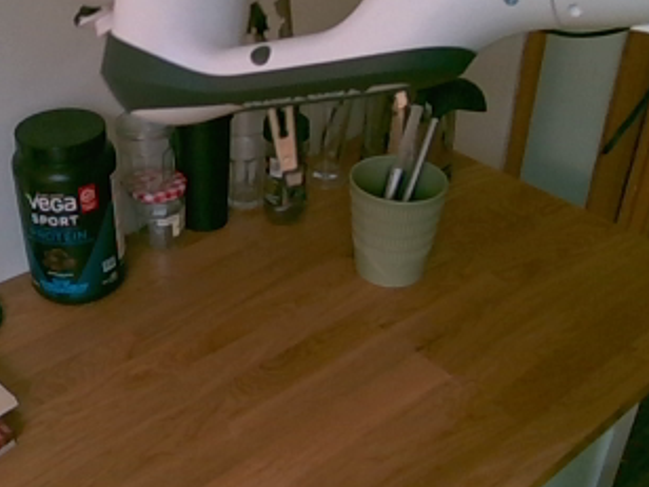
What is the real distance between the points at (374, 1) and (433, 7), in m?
0.036
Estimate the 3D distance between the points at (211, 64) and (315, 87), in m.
0.073
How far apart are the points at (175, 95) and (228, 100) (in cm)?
3.6
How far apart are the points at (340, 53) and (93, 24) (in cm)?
34.3
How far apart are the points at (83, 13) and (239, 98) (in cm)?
27.1
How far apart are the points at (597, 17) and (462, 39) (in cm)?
6.9
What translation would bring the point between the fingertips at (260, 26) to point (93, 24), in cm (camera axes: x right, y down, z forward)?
-16.0, 1.7, -10.0
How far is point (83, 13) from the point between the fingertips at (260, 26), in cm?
20.5
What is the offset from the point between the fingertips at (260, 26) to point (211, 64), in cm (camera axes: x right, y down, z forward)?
-5.2, 8.9, -33.1
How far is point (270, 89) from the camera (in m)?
0.529
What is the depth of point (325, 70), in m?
0.504
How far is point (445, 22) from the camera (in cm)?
46.3
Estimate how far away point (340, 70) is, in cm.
50.0
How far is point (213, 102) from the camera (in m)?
0.556
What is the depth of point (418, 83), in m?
0.501
